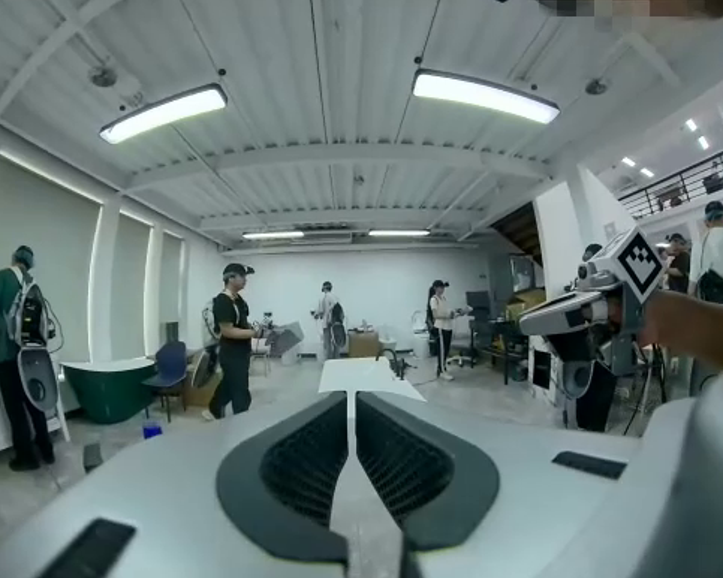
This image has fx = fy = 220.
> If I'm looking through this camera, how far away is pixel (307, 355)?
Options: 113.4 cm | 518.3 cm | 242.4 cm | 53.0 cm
518.3 cm
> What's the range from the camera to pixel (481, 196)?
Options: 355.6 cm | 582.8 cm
355.6 cm
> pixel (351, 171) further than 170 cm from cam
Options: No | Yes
Yes
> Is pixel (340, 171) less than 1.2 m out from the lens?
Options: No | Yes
No
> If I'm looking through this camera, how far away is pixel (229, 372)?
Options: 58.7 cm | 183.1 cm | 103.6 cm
183.1 cm
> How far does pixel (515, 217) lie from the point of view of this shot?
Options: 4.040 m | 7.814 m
4.040 m
